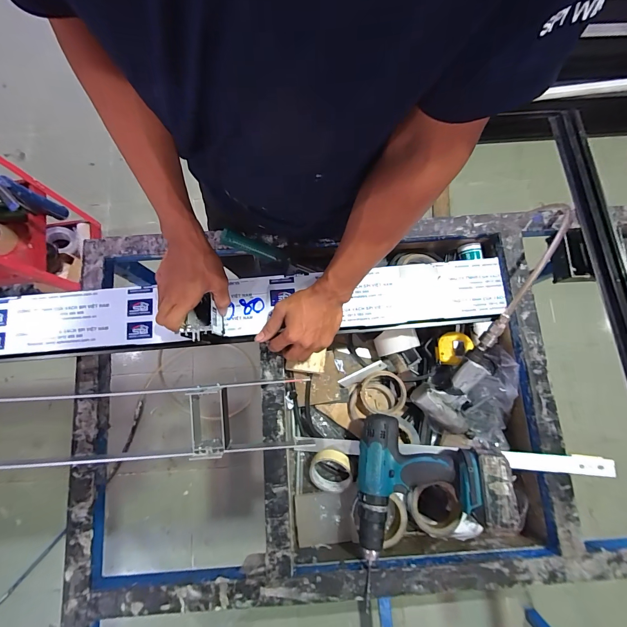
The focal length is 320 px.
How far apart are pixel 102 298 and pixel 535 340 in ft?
2.568

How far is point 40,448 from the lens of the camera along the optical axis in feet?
4.177

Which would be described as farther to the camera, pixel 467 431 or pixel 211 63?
pixel 467 431

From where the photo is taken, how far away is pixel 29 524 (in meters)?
1.251

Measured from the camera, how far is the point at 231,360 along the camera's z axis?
1.334 m

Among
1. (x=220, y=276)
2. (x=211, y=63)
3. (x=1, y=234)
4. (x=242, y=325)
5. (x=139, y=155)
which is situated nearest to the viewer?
(x=211, y=63)

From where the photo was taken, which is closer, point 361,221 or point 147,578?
point 361,221

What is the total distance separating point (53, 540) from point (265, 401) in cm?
135.4

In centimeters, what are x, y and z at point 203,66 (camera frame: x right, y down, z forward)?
(-8.1, -18.0, 23.2)

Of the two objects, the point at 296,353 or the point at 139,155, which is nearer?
the point at 139,155

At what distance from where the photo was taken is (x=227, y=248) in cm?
63.0

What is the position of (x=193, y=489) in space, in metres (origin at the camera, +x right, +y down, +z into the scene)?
(-0.477, 0.701, 1.260)

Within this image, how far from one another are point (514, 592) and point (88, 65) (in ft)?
6.369

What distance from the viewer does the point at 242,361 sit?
52.88 inches

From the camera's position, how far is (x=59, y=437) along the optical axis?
131.9cm

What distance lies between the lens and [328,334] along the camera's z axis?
51.6 centimetres

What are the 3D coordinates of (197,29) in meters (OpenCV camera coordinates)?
(-0.075, -0.183, 0.205)

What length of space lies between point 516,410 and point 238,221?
2.116 feet

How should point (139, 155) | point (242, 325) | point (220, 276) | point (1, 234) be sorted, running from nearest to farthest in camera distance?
point (139, 155), point (220, 276), point (242, 325), point (1, 234)

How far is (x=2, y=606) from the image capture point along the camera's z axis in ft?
3.818

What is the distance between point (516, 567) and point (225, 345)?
1.110 metres

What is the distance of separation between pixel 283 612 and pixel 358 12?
171.6 cm

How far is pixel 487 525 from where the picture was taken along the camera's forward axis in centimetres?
48.6
